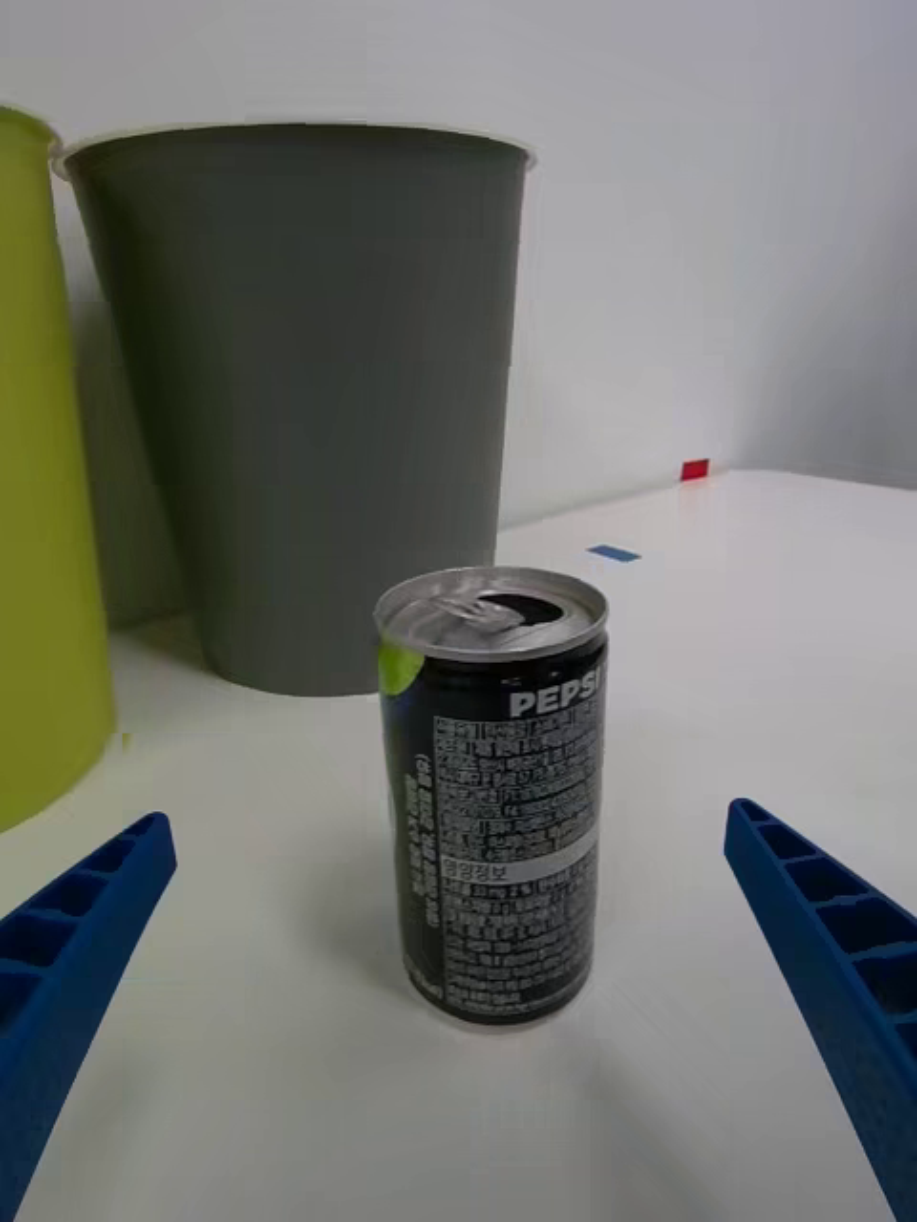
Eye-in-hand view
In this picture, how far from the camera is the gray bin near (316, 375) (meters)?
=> Roughly 0.29 m from the viewpoint.
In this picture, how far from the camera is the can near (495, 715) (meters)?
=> Roughly 0.15 m from the viewpoint.
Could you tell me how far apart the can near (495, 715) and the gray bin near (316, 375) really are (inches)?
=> That's roughly 8 in.
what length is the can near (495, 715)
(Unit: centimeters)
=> Somewhere around 11 cm.
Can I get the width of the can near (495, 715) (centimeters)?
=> Probably around 5 cm.
